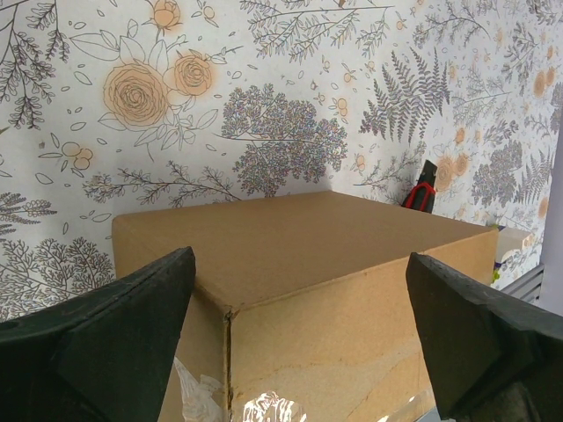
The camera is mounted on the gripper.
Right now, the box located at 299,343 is 3 centimeters from the gripper tips.
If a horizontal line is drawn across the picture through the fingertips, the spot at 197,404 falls below it.
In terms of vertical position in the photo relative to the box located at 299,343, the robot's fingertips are further up.
